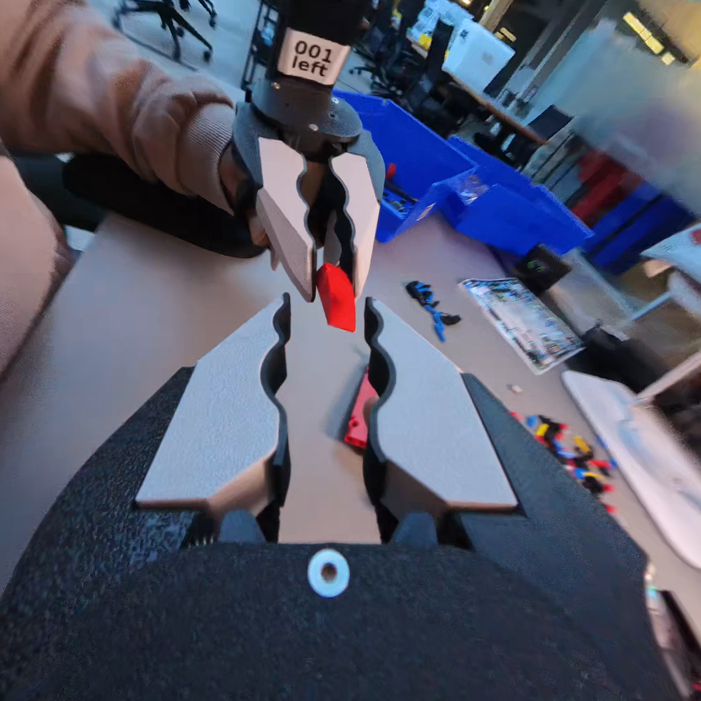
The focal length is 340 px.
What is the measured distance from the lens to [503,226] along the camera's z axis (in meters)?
0.657

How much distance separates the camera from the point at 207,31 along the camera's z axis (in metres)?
2.831

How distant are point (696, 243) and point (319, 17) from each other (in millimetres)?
499

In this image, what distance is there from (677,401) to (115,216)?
720 mm

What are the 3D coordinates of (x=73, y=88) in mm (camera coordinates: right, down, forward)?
(-216, -204, 244)

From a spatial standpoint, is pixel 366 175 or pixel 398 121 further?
pixel 398 121

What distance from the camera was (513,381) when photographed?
418 millimetres

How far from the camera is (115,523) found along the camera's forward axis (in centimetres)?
5.9

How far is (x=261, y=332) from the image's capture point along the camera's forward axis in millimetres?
107

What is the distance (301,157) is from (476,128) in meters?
4.849

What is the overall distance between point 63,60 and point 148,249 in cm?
15.3

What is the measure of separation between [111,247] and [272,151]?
0.162m

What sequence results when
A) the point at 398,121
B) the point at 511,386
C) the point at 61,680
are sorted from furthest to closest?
the point at 398,121
the point at 511,386
the point at 61,680

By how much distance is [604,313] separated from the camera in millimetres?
3269

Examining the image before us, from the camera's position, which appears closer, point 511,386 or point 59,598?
point 59,598

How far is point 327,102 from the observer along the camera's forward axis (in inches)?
8.62

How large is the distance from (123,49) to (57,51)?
48mm

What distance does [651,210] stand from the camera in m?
3.956

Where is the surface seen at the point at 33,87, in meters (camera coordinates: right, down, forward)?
(-0.251, -0.209, 0.246)

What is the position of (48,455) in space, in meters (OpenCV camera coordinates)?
(-0.150, 0.052, 0.166)

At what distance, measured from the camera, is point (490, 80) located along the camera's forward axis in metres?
3.708

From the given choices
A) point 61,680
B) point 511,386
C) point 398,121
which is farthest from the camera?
point 398,121

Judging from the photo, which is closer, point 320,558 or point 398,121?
point 320,558
